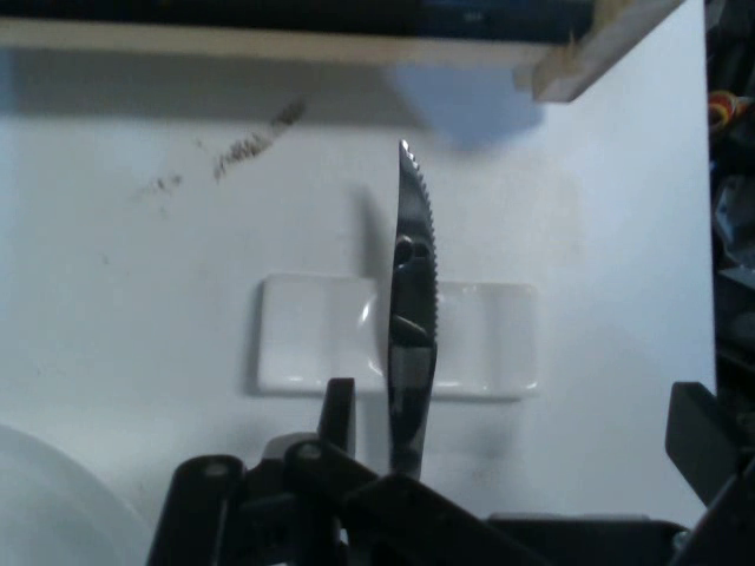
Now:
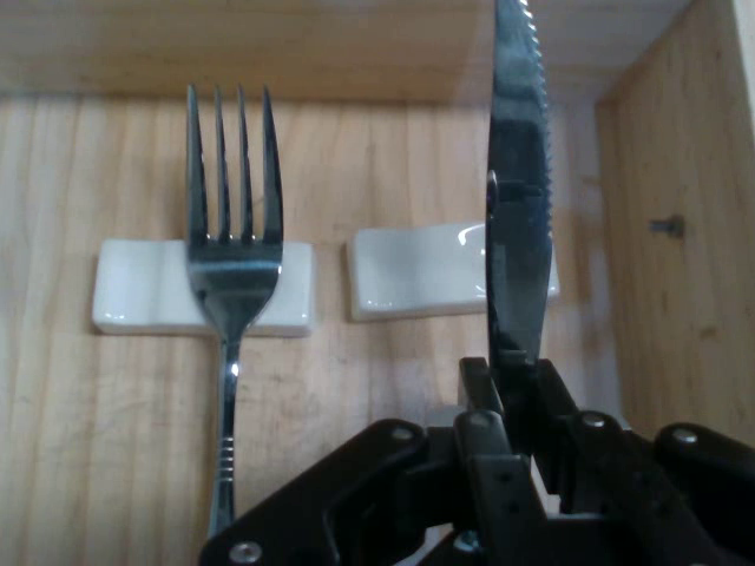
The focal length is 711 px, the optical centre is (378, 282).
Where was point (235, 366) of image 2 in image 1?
out of view
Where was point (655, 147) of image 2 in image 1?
out of view
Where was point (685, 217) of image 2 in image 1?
out of view
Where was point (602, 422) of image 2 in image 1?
on the gripper
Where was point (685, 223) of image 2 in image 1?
out of view
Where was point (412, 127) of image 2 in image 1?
out of view
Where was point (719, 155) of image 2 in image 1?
out of view
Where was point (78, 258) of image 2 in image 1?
out of view
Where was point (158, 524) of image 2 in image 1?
out of view
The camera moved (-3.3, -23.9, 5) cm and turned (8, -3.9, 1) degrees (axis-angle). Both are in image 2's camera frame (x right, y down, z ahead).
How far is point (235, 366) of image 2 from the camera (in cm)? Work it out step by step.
Match in image 1: out of view, so can't triangulate
Depth ~ 24.6 cm
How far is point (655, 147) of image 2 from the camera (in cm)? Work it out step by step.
Match in image 1: out of view, so can't triangulate
Depth ~ 25.4 cm
